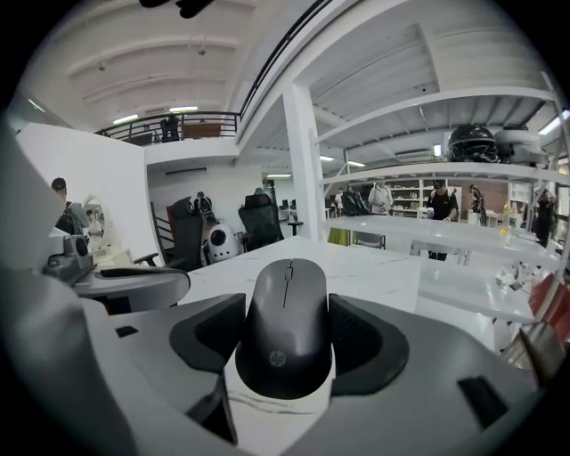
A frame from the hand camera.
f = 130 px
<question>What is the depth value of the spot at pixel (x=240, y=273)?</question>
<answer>0.48 metres</answer>
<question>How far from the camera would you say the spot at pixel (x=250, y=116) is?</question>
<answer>1.94 metres</answer>
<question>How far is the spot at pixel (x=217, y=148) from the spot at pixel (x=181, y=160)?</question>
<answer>0.94 metres</answer>
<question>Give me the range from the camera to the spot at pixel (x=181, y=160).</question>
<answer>2.54 metres</answer>
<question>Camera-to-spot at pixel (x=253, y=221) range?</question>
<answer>1.60 metres</answer>
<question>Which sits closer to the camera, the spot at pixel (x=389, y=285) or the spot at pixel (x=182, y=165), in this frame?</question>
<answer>the spot at pixel (x=389, y=285)</answer>
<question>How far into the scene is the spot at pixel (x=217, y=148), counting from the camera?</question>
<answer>2.76 metres</answer>
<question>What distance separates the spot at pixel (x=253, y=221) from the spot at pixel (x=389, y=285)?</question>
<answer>1.48 metres</answer>
